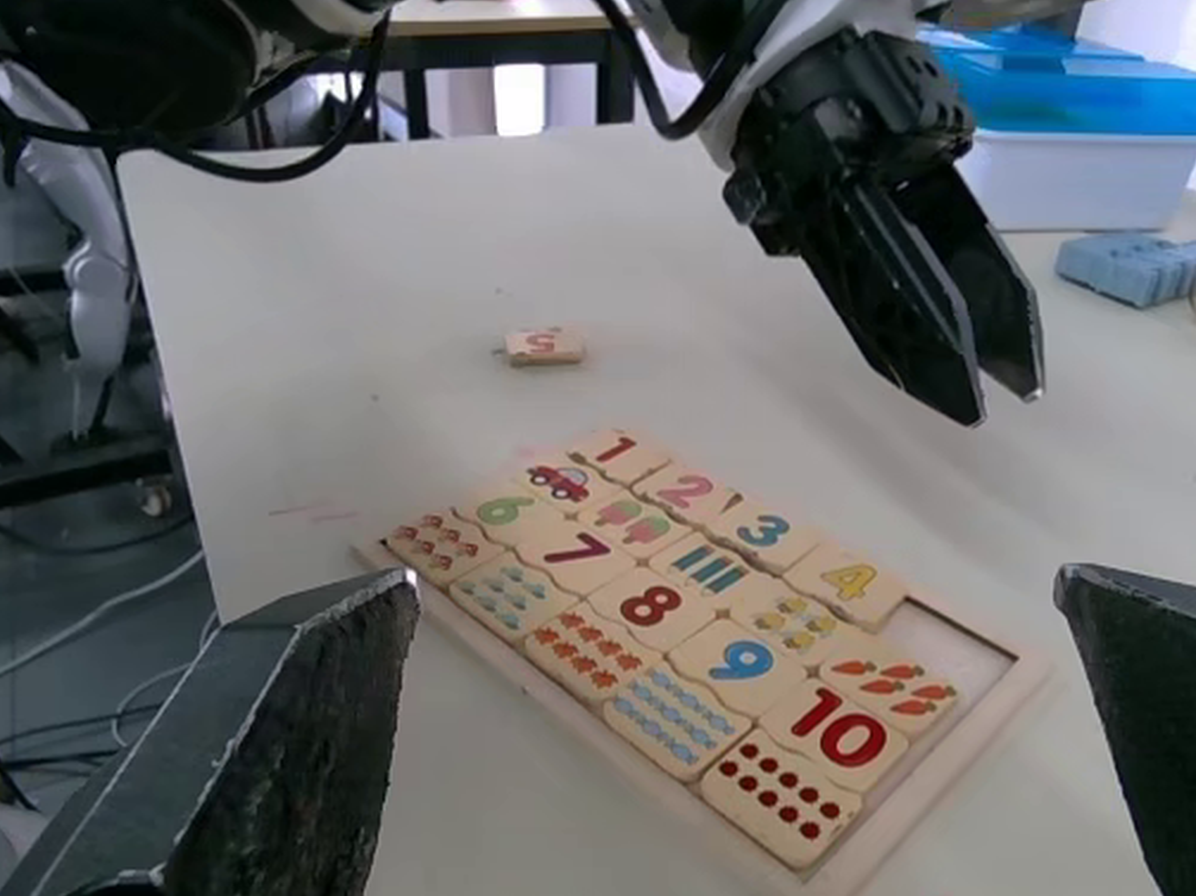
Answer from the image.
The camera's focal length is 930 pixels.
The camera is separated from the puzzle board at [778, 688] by 0.273 m.
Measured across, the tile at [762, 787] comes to 0.036 m.
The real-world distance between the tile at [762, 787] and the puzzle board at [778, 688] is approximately 0.037 m.
